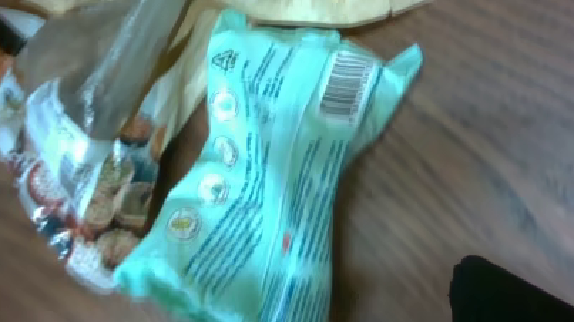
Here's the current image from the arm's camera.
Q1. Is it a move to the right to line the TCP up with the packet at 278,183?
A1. Yes

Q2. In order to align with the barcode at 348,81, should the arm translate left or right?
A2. right

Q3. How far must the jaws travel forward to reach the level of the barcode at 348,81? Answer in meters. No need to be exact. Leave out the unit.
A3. 0.08

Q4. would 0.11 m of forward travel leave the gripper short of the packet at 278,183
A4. No

